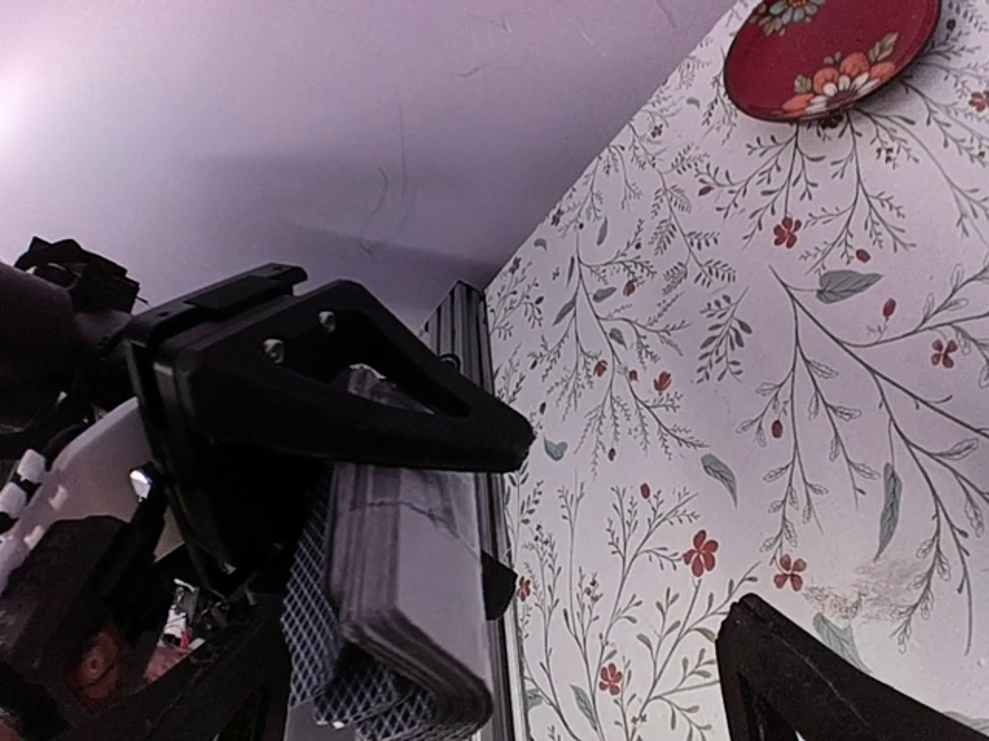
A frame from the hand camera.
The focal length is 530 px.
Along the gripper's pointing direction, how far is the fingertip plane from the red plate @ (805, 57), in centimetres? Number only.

24

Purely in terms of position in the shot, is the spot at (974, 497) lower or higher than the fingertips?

higher

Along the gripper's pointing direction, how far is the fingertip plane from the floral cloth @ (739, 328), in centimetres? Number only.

17

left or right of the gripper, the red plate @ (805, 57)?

right

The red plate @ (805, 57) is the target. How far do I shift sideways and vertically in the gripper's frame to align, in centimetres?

19 right, 15 up

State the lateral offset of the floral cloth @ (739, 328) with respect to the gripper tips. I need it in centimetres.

12 right

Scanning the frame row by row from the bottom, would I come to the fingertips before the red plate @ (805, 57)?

yes

